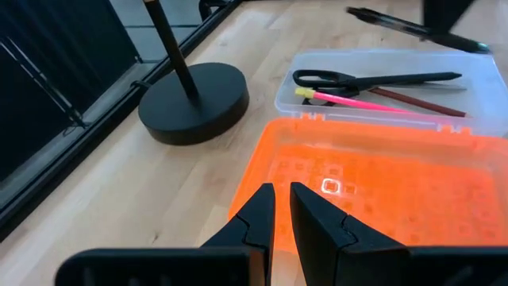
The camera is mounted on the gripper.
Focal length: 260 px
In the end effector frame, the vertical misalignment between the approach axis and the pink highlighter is 9 millimetres up.
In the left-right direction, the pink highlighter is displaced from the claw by 48 millimetres to the right.
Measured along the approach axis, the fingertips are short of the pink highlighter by 234 millimetres.
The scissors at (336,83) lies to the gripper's right.
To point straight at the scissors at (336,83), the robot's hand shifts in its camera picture up.
